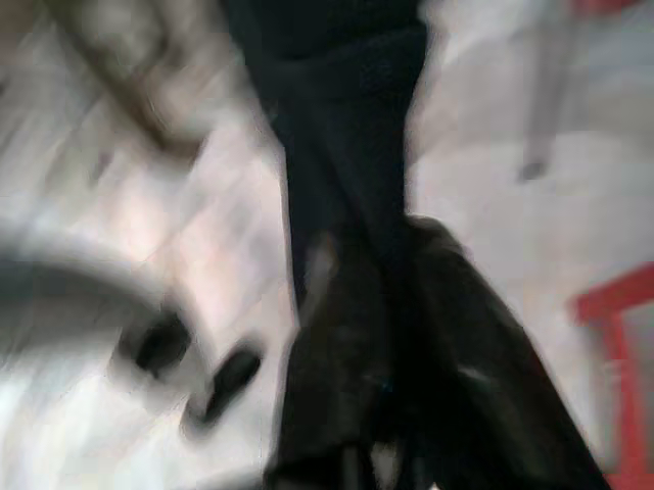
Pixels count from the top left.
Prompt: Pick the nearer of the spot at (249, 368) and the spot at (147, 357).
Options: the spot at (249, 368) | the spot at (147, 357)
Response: the spot at (147, 357)

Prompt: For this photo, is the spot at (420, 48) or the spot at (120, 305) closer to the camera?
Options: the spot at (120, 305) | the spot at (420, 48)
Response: the spot at (420, 48)

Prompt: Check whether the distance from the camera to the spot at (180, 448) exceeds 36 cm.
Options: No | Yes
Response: Yes

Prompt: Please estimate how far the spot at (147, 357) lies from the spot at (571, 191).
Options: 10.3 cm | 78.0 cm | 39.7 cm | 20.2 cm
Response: 78.0 cm

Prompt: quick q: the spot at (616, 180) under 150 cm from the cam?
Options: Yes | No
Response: Yes

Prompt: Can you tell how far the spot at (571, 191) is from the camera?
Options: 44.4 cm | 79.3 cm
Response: 79.3 cm

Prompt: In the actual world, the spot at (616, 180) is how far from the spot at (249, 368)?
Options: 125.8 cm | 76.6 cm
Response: 76.6 cm

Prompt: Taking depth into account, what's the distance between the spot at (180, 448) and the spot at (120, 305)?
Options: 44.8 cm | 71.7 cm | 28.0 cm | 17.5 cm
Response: 44.8 cm

